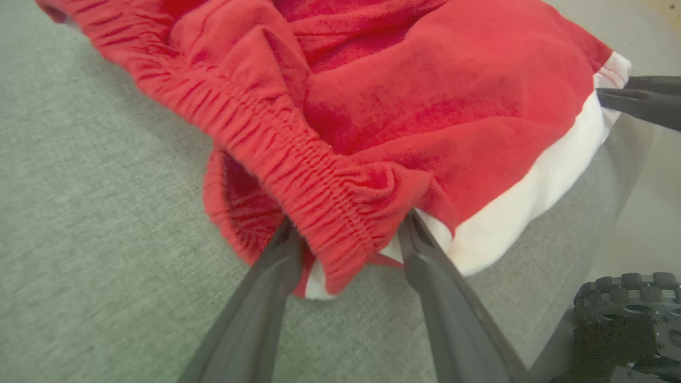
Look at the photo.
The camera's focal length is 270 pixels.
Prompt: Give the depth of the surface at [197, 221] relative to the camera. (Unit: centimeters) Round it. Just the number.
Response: 10

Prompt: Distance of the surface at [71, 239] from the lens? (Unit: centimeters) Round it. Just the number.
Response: 9

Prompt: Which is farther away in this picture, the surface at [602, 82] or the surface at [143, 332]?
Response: surface at [602, 82]

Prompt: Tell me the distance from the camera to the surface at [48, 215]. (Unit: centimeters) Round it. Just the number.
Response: 10

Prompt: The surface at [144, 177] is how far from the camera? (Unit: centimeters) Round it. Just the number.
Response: 11

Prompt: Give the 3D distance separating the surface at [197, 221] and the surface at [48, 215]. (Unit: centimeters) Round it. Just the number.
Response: 6

